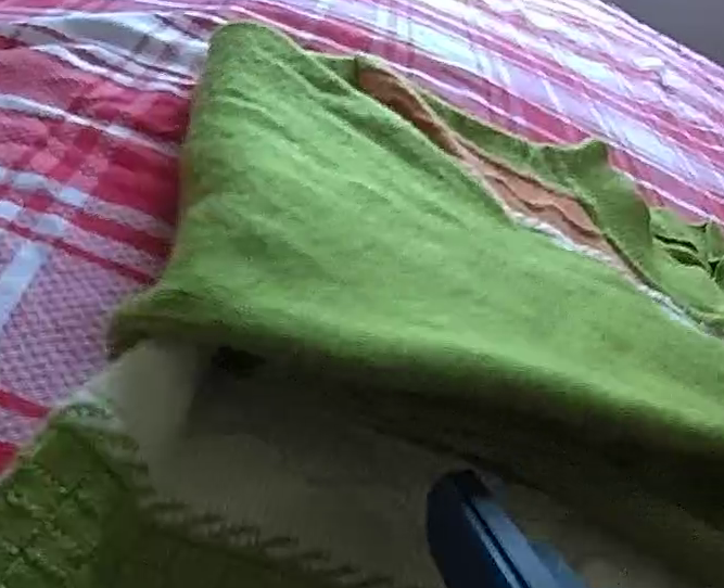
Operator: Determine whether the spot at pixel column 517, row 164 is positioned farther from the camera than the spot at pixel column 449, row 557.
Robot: Yes
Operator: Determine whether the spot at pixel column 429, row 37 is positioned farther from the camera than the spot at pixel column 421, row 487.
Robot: Yes
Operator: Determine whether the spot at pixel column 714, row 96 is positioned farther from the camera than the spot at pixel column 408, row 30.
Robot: Yes
